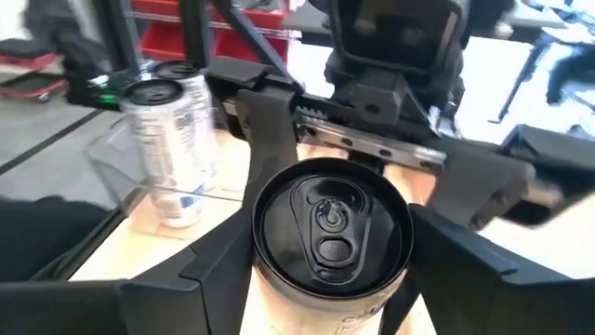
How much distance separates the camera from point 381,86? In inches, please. about 5.2 inches
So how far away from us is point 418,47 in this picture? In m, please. about 0.123 meters
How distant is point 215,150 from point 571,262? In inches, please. about 17.6 inches
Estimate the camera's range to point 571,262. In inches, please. about 13.6 inches
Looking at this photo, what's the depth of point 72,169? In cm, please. about 160.3 centimeters
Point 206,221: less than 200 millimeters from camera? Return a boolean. false
